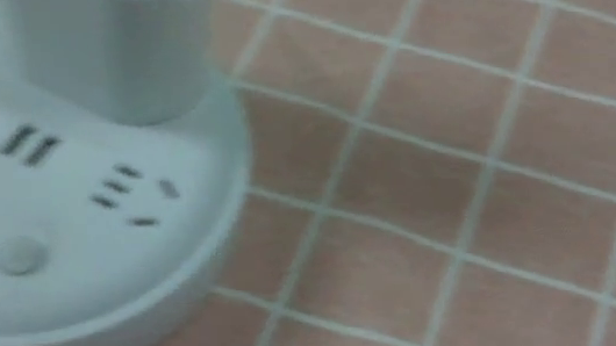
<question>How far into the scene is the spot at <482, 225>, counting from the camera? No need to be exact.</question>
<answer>35 cm</answer>
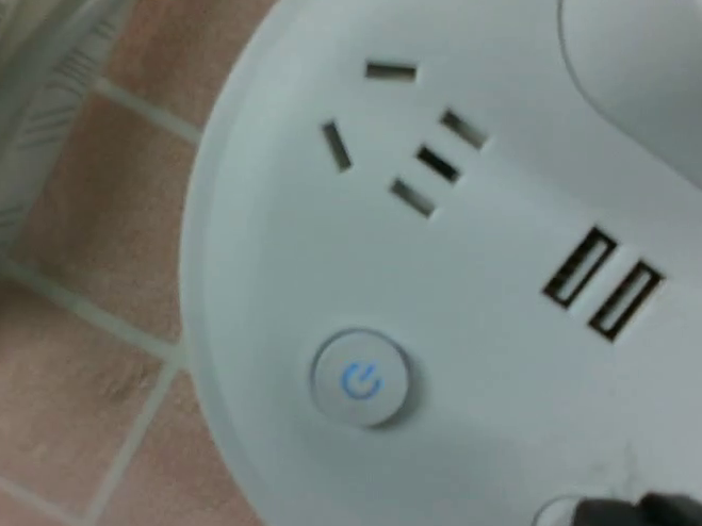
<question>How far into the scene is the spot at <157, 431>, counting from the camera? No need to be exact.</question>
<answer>19 cm</answer>
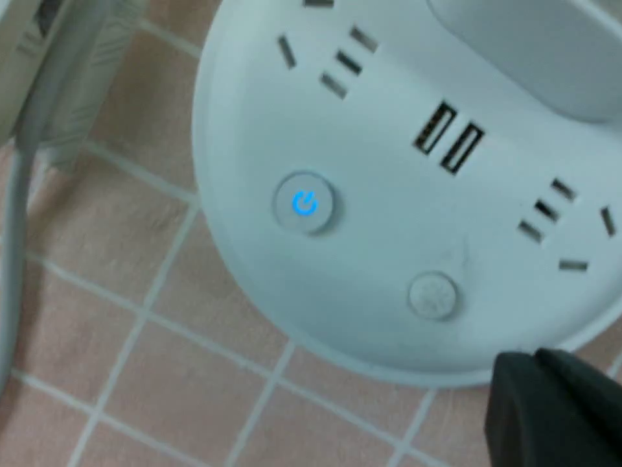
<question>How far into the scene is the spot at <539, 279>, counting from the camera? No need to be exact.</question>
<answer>16 cm</answer>
